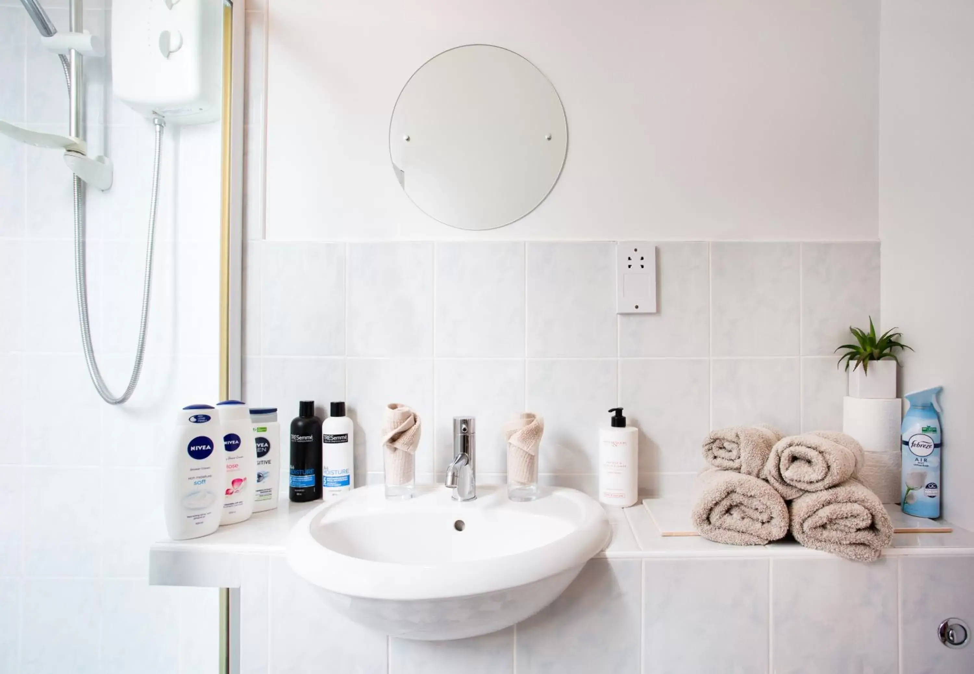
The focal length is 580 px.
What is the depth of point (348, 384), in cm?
115.7
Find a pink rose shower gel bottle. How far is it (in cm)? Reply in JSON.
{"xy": [238, 461], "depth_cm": 98.4}
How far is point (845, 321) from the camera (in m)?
1.151
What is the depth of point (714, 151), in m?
1.156
